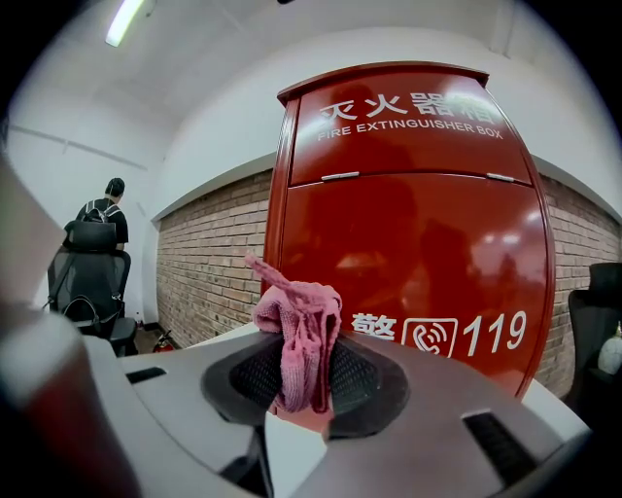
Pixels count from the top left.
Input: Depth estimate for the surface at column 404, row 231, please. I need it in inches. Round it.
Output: 4 inches
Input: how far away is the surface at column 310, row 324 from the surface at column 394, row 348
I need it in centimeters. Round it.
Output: 5 centimeters
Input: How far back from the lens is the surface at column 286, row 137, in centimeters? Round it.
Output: 17 centimeters
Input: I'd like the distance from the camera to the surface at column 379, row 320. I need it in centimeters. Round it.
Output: 11 centimeters
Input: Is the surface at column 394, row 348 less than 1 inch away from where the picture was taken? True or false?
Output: False
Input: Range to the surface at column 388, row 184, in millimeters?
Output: 113 millimeters
